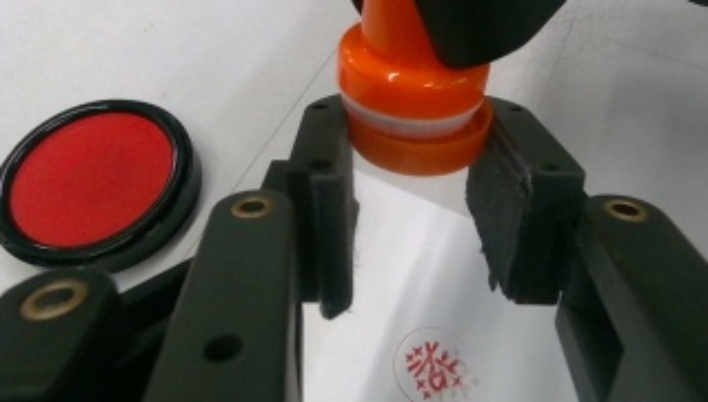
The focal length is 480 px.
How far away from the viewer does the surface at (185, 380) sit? 49 mm
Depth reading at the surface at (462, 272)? 162 mm
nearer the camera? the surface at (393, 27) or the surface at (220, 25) The surface at (393, 27)
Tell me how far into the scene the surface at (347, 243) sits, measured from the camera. 83 mm
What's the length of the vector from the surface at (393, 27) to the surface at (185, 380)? 59 mm
